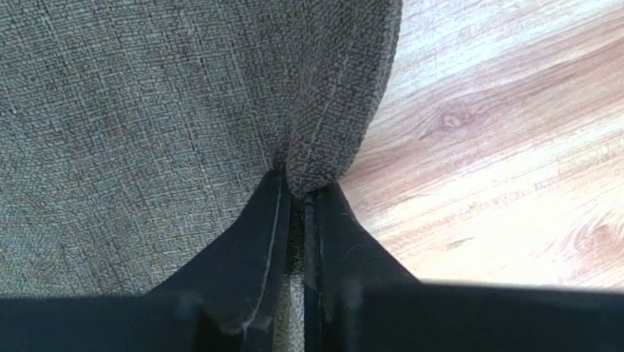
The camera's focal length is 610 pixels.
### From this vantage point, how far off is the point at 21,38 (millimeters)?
127 millimeters

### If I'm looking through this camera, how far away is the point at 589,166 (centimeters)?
15.5 centimeters

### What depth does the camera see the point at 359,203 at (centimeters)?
15.8 centimeters

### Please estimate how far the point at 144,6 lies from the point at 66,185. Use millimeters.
51 millimeters

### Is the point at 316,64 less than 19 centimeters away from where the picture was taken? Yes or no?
yes

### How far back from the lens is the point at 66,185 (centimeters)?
14.8 centimeters

